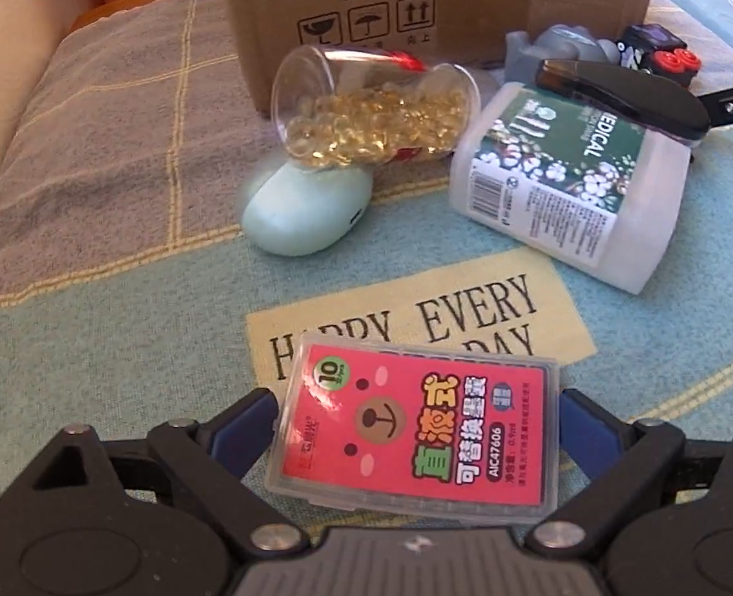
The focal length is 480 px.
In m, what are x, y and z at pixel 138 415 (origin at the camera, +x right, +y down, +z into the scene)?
(-0.085, 0.043, 0.161)

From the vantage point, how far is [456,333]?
0.168 meters

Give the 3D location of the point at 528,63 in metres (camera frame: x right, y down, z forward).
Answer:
(0.072, -0.107, 0.192)

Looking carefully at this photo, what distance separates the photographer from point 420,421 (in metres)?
0.136

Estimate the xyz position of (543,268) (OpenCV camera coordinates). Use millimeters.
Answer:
(69, -11, 179)

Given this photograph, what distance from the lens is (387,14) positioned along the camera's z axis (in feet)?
0.662

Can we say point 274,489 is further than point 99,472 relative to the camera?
Yes

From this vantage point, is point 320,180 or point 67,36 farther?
point 67,36

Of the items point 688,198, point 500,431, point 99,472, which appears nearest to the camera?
point 99,472

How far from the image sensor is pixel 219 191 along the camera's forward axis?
8.41 inches

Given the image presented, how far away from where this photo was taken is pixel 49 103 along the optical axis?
26.7 cm

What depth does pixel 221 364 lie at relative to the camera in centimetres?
16.9

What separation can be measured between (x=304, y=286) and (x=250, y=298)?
2.2cm

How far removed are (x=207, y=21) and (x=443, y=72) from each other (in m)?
0.232

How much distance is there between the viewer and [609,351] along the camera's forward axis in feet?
0.520

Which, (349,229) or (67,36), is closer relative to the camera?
(349,229)

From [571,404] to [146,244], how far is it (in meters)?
0.182

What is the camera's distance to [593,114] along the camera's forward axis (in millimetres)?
164

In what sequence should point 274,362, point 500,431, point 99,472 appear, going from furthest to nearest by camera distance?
point 274,362 > point 500,431 > point 99,472

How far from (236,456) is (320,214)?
0.095 meters

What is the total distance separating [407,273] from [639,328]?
93mm

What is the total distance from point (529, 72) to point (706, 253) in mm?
117

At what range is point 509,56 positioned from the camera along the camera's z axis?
0.653 ft
